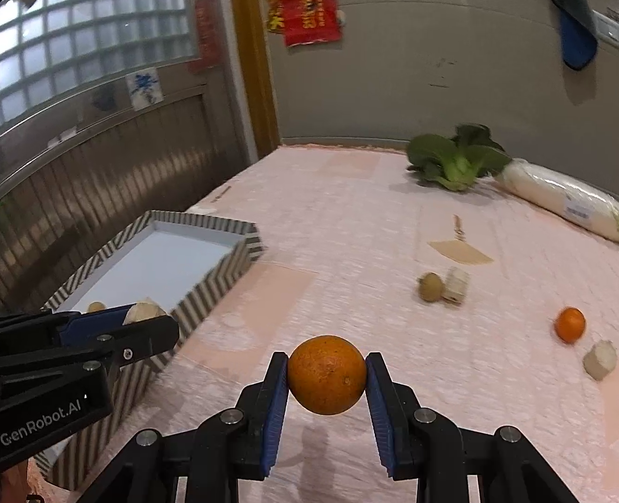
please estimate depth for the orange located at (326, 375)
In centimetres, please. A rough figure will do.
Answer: It's about 10 cm away.
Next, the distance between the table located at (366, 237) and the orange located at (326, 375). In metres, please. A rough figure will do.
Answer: About 0.25 m.
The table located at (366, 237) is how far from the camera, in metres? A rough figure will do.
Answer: 0.33 m, roughly.
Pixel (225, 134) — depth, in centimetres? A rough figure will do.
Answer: I'd estimate 71 cm.
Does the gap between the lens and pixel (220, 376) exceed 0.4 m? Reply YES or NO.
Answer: NO
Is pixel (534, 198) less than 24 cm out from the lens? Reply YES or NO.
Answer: NO
